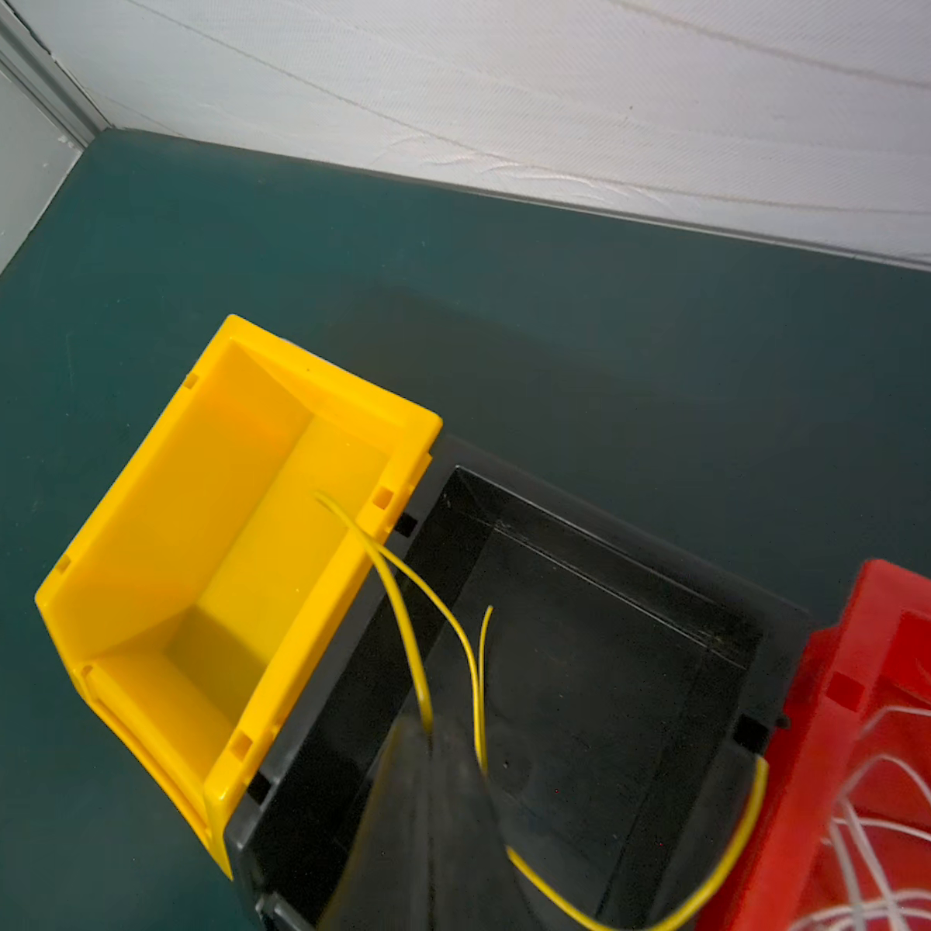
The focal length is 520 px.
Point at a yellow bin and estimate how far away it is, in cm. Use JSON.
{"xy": [193, 599], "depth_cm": 26.9}
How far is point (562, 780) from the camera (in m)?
0.209
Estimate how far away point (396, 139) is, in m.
0.361
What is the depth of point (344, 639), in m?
0.175
